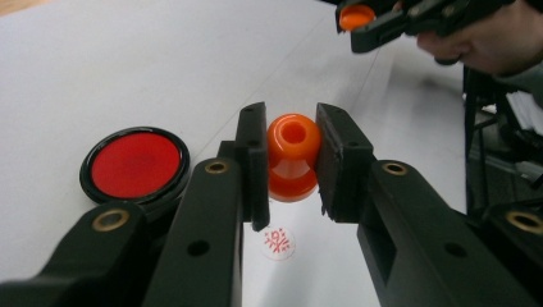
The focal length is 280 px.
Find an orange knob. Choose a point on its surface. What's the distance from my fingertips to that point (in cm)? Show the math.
Where the fingertips would meet: at (283, 141), depth ≈ 10.8 cm
Orange knob: at (292, 131), depth ≈ 9.9 cm
Forward = object depth - fingertip depth = 9.9 - 10.8 = -0.9 cm
Right of the fingertips ≈ 0.3 cm
Down from the fingertips ≈ -0.3 cm
Distance = √(forward² + right² + down²) = √((-0.9)² + 0.3² + (-0.3)²) = 1.0 cm
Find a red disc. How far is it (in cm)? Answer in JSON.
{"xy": [136, 163], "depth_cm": 18.6}
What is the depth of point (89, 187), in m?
0.17
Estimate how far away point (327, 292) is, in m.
0.16
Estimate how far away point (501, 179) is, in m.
1.15
